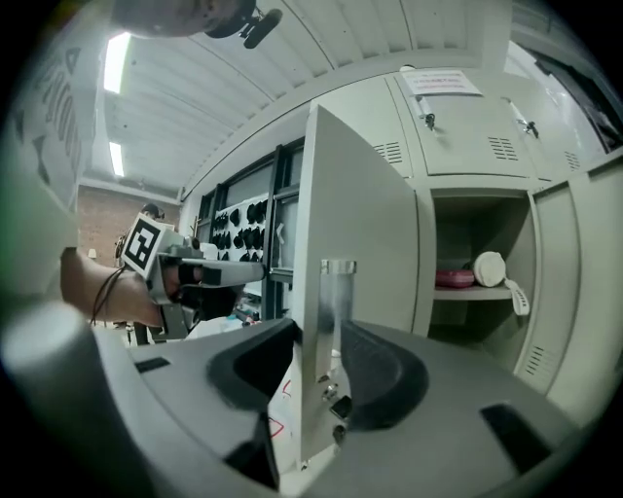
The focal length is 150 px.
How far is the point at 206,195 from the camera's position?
289.9cm

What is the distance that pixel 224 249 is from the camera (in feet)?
6.88

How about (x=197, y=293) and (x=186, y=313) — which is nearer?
(x=186, y=313)

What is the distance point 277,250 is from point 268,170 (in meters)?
1.18

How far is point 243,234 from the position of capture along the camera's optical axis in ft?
5.60

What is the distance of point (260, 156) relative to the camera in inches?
70.15

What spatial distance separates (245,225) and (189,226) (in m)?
2.16

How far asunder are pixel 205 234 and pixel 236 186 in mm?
1176

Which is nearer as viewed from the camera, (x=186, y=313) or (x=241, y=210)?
(x=186, y=313)

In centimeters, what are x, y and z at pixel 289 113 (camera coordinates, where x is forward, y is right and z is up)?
(119.4, -27.6, 133.2)

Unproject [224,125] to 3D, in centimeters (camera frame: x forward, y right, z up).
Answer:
(144.8, -123.0, 157.1)

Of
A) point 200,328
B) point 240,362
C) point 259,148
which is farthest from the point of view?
point 259,148

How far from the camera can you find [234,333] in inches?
2.72

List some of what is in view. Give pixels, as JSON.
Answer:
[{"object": "metal latch plate", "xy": [337, 302]}]

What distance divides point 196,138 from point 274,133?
136.3 cm

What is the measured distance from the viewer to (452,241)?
445mm

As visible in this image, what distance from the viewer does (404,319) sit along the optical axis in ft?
0.66

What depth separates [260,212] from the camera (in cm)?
167.1
